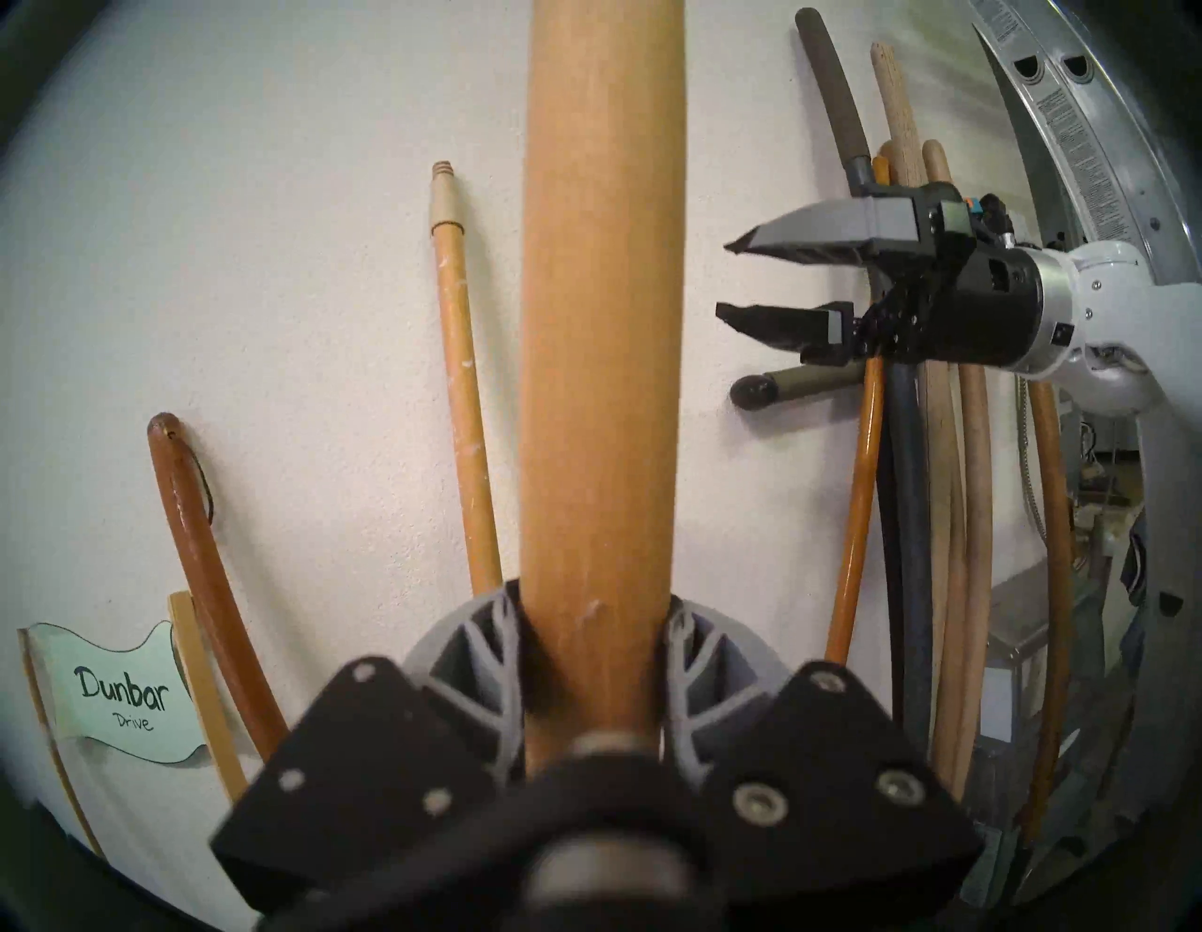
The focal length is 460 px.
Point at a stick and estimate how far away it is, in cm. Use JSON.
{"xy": [603, 244], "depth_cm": 8.6}
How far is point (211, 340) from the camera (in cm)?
34.4
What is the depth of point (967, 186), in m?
0.581
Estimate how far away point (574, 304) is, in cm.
8.8
